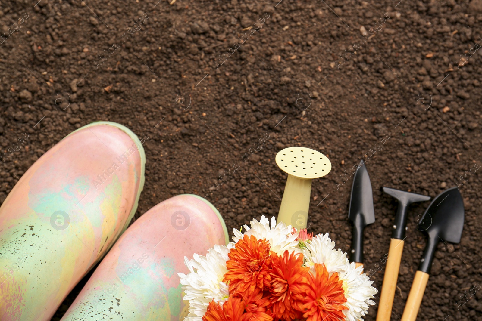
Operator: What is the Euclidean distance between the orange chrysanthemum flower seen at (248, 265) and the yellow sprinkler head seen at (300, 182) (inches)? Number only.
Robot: 7.0
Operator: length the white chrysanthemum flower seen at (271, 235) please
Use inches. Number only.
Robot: 2.3
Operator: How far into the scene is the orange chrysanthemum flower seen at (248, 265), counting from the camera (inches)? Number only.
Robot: 14.6
